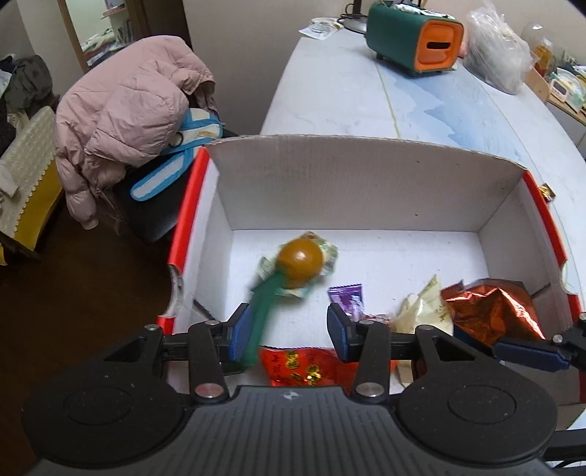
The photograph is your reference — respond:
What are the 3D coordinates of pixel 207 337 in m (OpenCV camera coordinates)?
(-0.029, 0.033, 0.089)

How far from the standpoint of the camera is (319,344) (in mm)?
215

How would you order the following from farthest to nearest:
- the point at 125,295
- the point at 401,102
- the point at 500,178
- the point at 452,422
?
the point at 125,295 → the point at 401,102 → the point at 500,178 → the point at 452,422

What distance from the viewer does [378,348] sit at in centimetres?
8.0

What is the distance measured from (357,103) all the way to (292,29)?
705mm

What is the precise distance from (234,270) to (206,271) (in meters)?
0.07

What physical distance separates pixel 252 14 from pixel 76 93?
0.67 metres

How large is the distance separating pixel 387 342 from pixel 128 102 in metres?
0.80

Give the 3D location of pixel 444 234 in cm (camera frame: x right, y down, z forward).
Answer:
(16.8, -1.1, 26.3)

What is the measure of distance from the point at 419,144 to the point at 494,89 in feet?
2.07

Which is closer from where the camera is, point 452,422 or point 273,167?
point 452,422

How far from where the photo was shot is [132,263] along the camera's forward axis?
1019 mm

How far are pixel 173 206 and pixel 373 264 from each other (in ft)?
1.95

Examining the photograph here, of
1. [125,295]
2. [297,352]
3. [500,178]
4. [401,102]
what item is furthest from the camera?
[125,295]

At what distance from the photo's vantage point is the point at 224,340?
10.0 centimetres

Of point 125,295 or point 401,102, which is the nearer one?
point 401,102

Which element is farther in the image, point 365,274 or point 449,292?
point 365,274

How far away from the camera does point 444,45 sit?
40.6cm

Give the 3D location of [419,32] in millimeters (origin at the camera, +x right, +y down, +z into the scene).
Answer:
(239, -389, 347)

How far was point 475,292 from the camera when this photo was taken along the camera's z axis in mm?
167

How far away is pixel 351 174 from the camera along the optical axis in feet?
0.68

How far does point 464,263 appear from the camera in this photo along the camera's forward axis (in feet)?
0.81

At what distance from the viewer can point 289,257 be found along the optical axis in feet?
0.73
